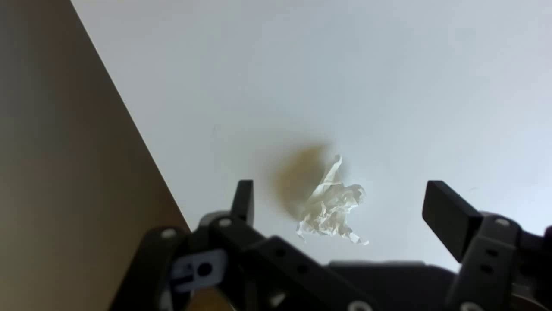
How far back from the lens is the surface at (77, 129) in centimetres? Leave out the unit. 47.3
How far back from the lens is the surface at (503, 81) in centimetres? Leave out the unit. 24.1
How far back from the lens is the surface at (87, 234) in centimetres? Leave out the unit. 44.5
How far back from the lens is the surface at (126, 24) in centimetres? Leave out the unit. 23.1
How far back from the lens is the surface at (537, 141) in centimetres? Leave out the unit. 26.0
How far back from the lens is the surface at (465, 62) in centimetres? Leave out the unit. 23.6
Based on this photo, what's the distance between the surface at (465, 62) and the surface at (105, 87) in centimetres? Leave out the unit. 53.5
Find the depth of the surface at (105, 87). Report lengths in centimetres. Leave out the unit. 54.1
